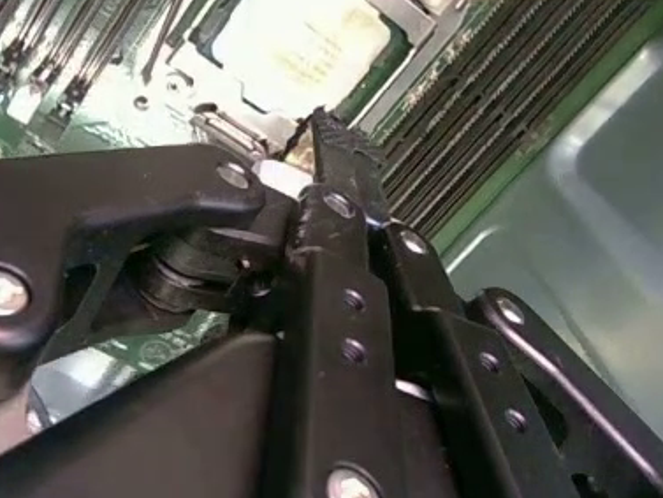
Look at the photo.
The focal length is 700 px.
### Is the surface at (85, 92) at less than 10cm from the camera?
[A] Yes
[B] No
B

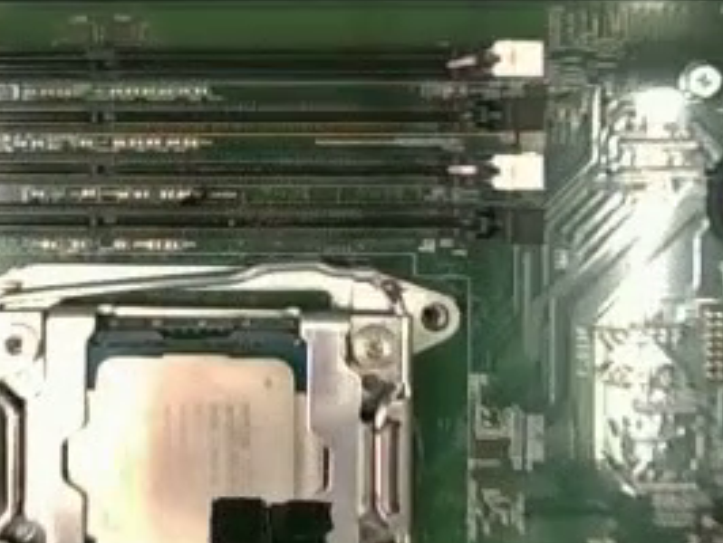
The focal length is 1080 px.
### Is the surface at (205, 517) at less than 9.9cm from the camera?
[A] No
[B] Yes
A

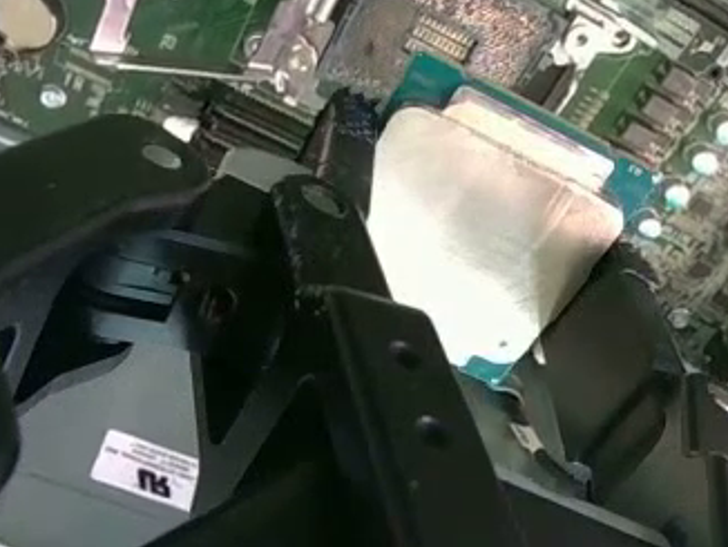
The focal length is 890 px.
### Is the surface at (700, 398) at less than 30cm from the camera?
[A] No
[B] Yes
B

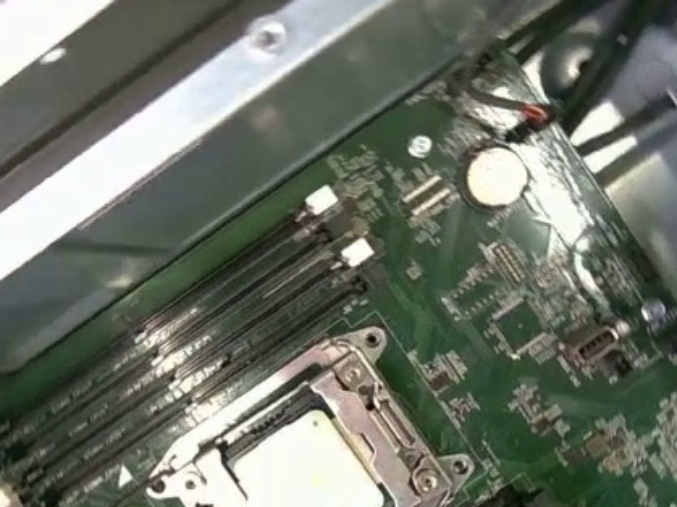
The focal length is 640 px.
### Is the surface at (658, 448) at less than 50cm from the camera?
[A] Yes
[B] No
A

